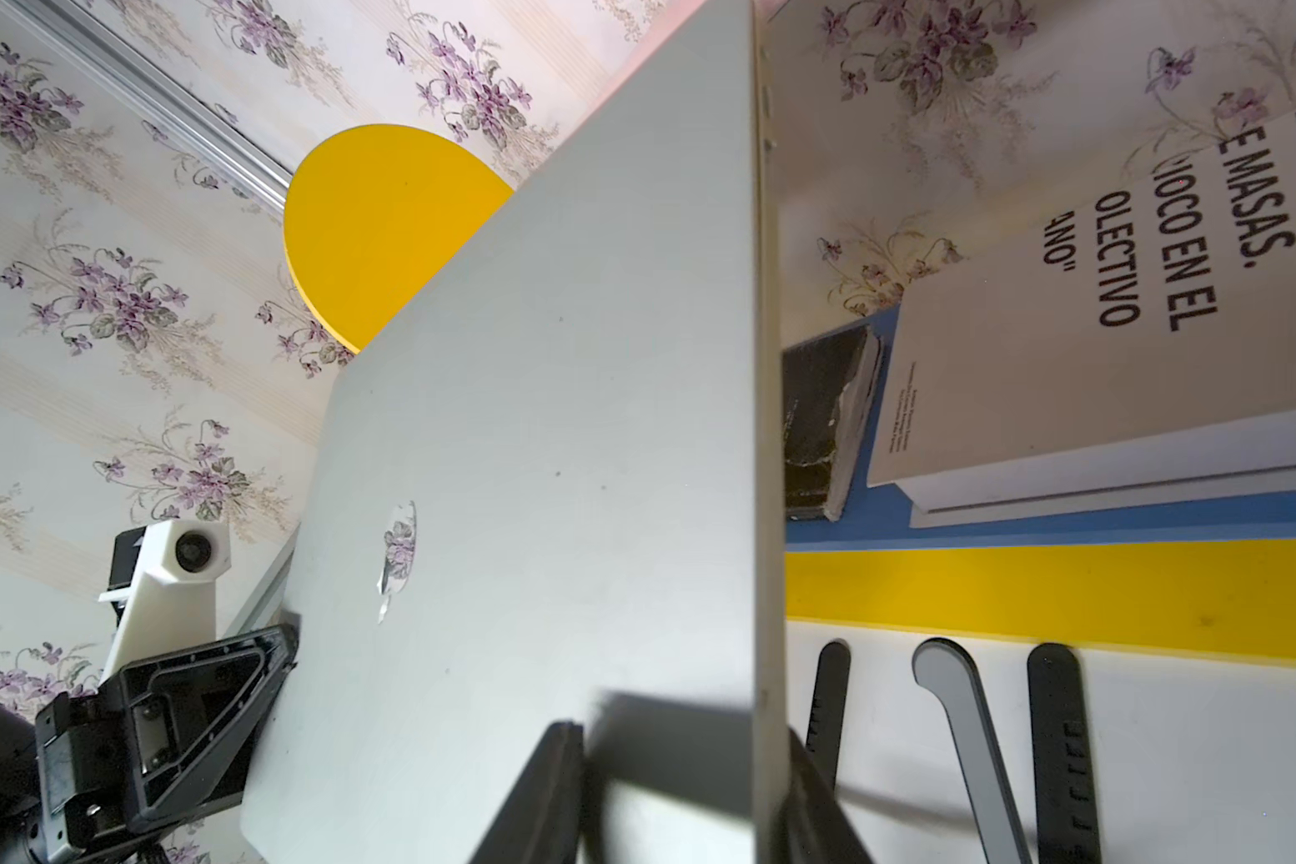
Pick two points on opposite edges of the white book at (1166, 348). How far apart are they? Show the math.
Actual size ≈ 15.7 cm
Edges: (1149, 174), (1181, 498)
Size in the image = √((1181 − 1149)² + (498 − 174)²) = 326 px
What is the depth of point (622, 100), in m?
0.148
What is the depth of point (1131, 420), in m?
0.230
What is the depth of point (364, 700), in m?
0.181
